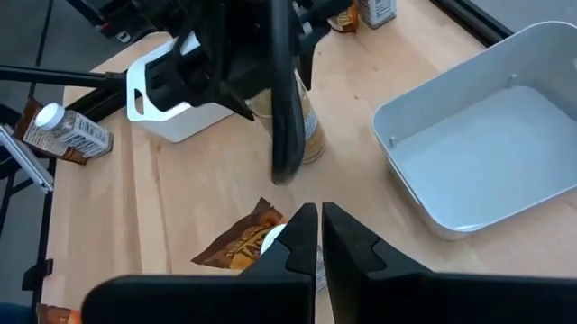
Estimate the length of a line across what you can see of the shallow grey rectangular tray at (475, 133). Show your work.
Physical size ≈ 15.0 cm
Opposite edges: (466, 62), (537, 203)
Size in the image = sqrt((537 - 466)^2 + (203 - 62)^2) = 158 px
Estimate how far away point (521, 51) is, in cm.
28.5
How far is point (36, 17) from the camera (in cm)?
322.0
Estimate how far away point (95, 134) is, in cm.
50.3
